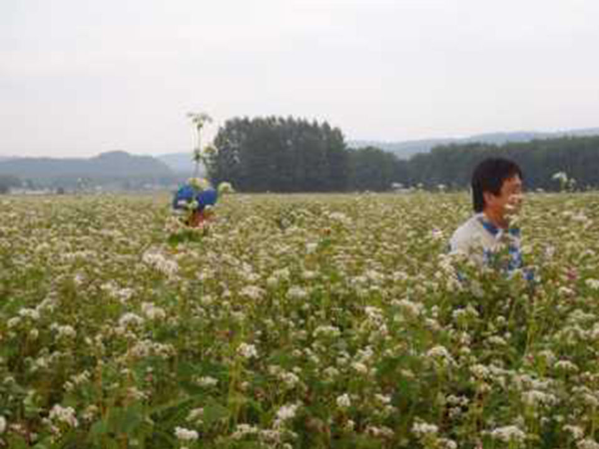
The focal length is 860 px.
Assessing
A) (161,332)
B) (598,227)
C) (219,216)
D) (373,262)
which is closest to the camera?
(161,332)

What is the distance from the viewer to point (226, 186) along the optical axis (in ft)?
19.2

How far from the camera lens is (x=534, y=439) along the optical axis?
12.3 ft

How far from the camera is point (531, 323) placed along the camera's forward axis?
5.42m

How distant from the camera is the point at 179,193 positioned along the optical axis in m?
8.16

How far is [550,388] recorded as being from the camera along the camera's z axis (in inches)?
163

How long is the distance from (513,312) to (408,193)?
2678 cm

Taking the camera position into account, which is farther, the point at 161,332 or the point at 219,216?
the point at 219,216

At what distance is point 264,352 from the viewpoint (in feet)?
16.9

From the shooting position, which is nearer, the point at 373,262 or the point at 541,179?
the point at 373,262

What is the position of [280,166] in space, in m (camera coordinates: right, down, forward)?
(-1.55, -4.76, 70.44)

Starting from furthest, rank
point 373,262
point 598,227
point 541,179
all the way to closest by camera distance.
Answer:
1. point 541,179
2. point 598,227
3. point 373,262

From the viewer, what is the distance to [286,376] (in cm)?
403

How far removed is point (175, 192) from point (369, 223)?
3887 mm

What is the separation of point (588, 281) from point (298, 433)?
270cm

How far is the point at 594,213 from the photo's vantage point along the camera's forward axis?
1688 cm

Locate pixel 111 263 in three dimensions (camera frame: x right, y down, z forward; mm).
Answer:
(-1461, 303, 6707)

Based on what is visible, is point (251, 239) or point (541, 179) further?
point (541, 179)

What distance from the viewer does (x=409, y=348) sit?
4500 mm

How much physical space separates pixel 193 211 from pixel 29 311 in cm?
215

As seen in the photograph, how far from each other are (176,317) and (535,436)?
2.06 metres

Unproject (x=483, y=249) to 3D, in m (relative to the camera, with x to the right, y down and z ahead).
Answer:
(1.43, 0.19, 6.70)

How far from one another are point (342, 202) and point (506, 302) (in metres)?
17.0
